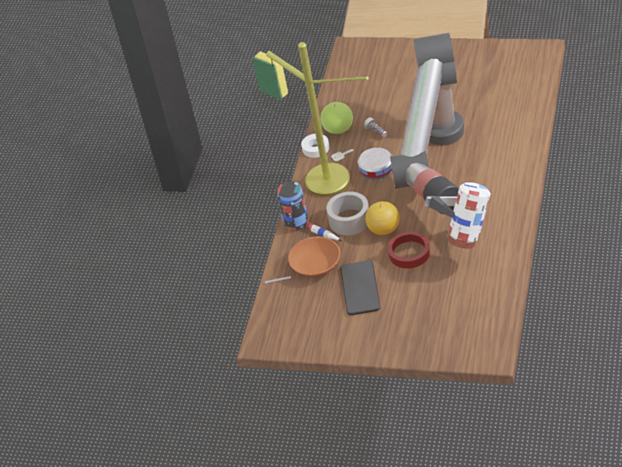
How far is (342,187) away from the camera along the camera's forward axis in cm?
384.8

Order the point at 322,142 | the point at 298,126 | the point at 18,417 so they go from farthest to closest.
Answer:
the point at 298,126
the point at 18,417
the point at 322,142

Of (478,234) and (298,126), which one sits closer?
(478,234)

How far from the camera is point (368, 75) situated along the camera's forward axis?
13.620ft

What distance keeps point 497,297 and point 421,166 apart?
37.3 centimetres

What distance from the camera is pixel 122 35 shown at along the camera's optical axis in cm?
483.9

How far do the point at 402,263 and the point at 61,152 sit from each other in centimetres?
219.5

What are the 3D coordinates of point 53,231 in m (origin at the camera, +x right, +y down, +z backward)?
(-0.841, -0.006, -5.239)

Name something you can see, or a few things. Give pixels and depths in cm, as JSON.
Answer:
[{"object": "marker", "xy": [321, 231], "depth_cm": 374.6}, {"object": "bolt", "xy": [373, 126], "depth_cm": 397.5}]

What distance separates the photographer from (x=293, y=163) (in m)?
5.304

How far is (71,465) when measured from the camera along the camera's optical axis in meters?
4.534

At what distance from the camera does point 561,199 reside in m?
4.999

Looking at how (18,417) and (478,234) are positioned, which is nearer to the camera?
(478,234)

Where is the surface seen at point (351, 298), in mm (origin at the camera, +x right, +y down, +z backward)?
(90, 145, -3591)

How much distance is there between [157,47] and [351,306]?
1.663m

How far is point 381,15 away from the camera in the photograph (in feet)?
16.535

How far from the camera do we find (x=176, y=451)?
4512 millimetres

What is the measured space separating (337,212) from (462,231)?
37.4 centimetres
